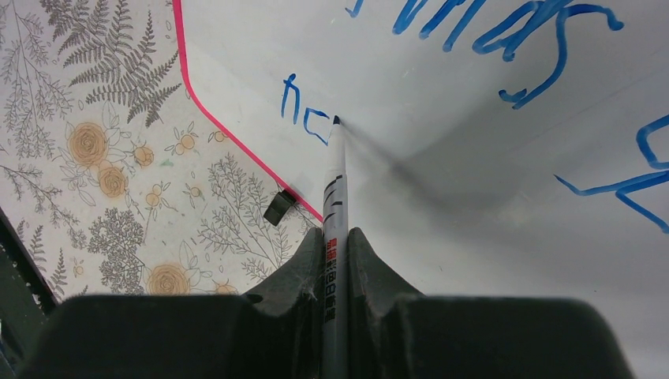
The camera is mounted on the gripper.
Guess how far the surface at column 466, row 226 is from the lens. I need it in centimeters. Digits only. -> 16.1
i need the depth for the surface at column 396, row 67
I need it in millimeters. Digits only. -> 129
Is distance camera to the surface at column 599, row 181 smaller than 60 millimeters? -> no
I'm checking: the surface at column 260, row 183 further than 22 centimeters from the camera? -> yes
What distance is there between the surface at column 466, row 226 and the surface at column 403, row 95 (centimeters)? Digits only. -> 7.0
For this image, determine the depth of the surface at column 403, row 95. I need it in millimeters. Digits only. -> 135
